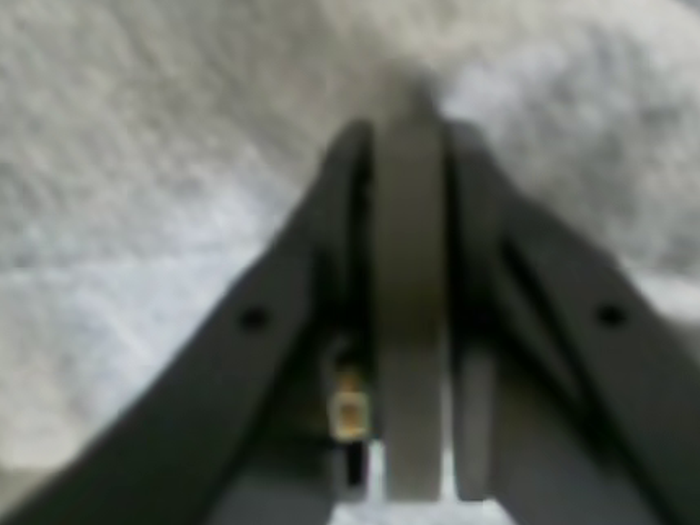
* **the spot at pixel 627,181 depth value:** 4.8 in
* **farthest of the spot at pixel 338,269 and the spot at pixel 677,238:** The spot at pixel 677,238
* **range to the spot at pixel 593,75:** 4.7 in
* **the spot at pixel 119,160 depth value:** 5.5 in
